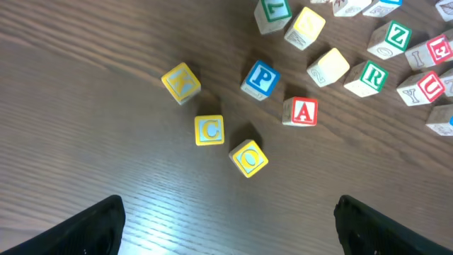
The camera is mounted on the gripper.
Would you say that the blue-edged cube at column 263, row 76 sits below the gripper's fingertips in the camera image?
Nope
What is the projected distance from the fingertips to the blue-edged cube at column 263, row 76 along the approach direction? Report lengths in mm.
176 mm
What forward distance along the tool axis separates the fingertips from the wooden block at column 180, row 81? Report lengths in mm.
162 mm
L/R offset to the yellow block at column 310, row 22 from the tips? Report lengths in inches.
3.6 in right
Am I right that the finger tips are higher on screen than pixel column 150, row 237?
Yep
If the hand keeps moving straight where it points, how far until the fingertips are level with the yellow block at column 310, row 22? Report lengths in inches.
8.3 in
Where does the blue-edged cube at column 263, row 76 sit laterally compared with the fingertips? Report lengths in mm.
39 mm right
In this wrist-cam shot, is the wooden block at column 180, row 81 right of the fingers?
Nope
